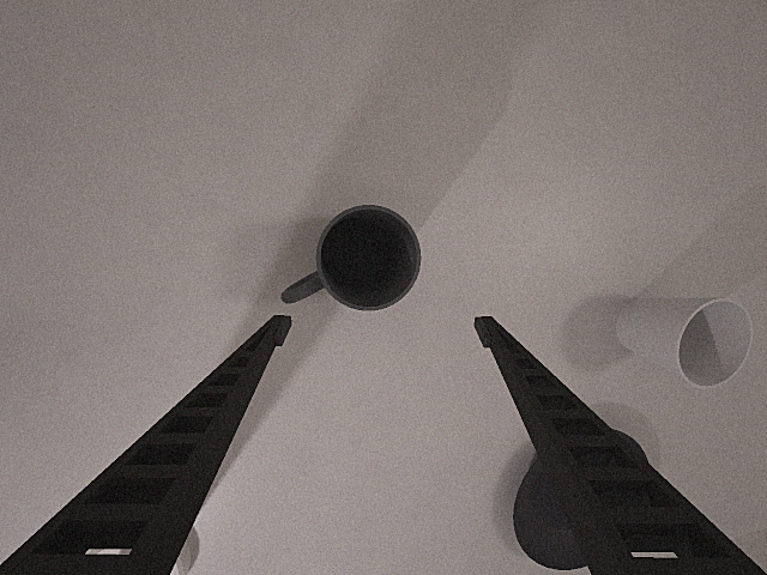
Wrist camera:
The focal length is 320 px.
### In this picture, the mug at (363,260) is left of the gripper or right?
Left

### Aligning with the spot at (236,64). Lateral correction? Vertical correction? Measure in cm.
Left 12.5cm, then up 11.4cm

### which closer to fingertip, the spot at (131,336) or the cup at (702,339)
The spot at (131,336)

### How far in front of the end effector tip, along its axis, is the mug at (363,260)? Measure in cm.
Approx. 18.9cm

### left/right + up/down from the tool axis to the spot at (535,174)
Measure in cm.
Right 15.8cm, then up 2.2cm

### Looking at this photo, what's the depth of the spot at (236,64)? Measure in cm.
Approx. 27.4cm

